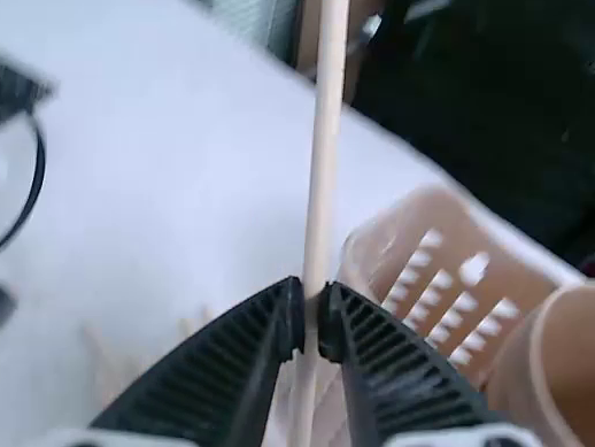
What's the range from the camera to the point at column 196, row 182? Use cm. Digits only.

38.2

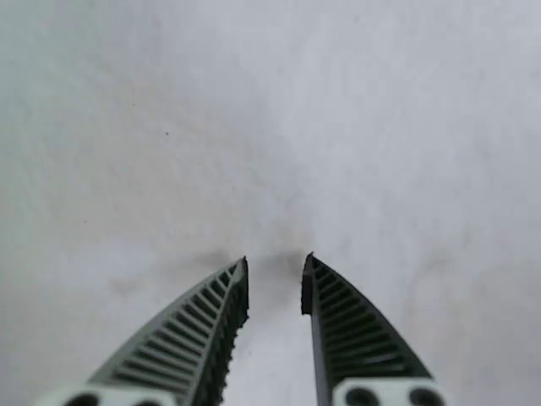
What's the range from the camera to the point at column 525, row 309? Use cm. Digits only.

13.2

